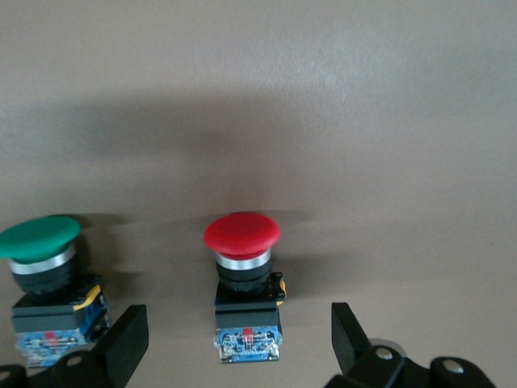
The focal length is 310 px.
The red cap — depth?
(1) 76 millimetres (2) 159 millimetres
2
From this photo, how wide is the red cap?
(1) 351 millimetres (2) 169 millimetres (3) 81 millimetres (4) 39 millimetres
4
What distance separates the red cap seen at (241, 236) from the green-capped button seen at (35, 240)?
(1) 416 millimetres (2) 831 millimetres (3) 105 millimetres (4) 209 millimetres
3
